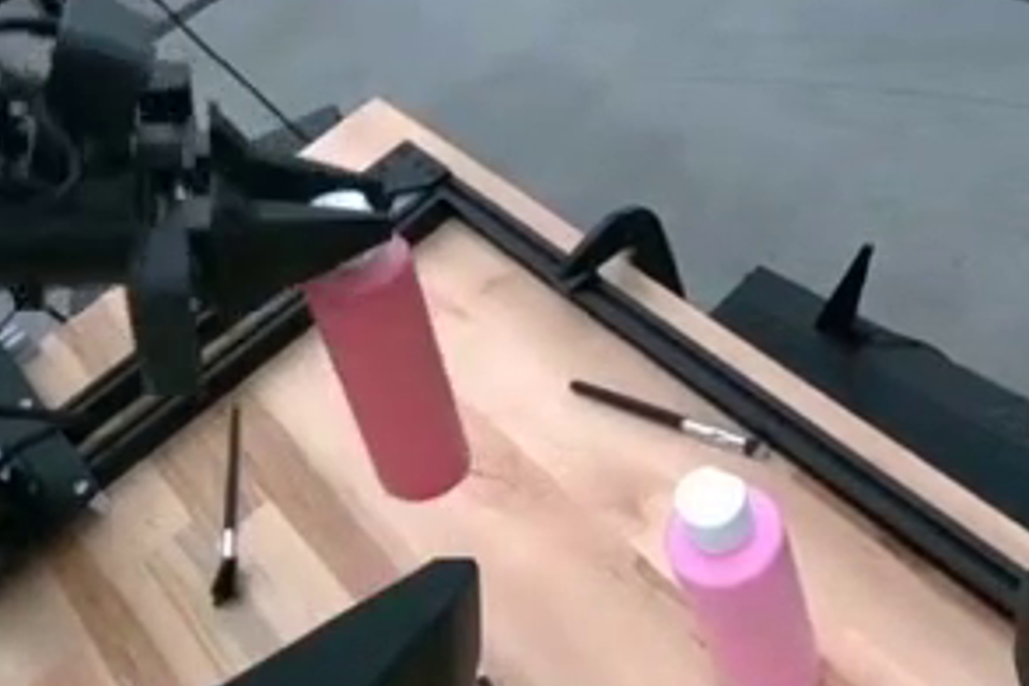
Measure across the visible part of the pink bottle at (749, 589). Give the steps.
Real size ~ 4.5 cm
Opposite edges: (693, 605), (797, 576)
Apparent size = sqrt((797 - 693)**2 + (605 - 576)**2) = 108 px
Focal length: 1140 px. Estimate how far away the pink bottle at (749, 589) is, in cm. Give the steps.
Depth = focal length * real size / apparent size = 1140 * 4.5 / 108 = 47.5 cm
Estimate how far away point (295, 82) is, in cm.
264.7
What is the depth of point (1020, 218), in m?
1.89
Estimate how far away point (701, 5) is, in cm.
245.9
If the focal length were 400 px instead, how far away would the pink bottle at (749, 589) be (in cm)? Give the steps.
Depth = focal length * real size / apparent size = 400 * 4.5 / 108 = 16.7 cm
